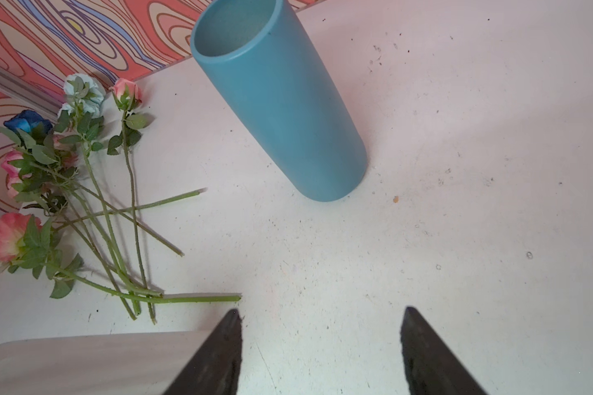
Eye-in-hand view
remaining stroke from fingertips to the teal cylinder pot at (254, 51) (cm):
11.7
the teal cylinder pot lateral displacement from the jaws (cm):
left by 4.1
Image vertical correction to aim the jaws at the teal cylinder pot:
up
